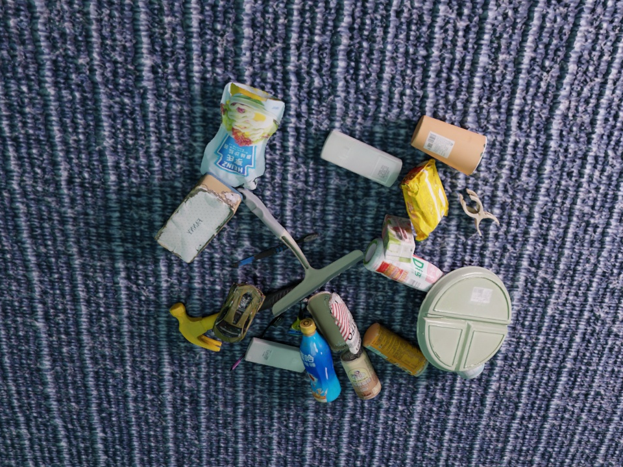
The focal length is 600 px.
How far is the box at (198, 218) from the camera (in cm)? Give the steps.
Edge pixels: (226, 185), (172, 252)
Actual size across the view ≈ 16.1 cm
Size in the image = √((226 - 172)² + (252 - 185)²) = 86 px
Depth = focal length × actual size / size in the image = 600 × 16.1 / 86 = 112.3 cm
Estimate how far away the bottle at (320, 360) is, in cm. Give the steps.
Edge pixels: (305, 318), (329, 402)
Actual size across the view ≈ 18.5 cm
Size in the image = √((329 - 305)² + (402 - 318)²) = 87 px
Depth = focal length × actual size / size in the image = 600 × 18.5 / 87 = 127.6 cm
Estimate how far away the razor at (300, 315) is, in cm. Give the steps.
Edge pixels: (307, 300), (291, 335)
Actual size across the view ≈ 7.9 cm
Size in the image = √((307 - 291)² + (335 - 300)²) = 38 px
Depth = focal length × actual size / size in the image = 600 × 7.9 / 38 = 124.7 cm
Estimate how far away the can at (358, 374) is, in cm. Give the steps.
Edge pixels: (348, 350), (370, 399)
Actual size across the view ≈ 11.7 cm
Size in the image = √((370 - 348)² + (399 - 350)²) = 54 px
Depth = focal length × actual size / size in the image = 600 × 11.7 / 54 = 130.0 cm
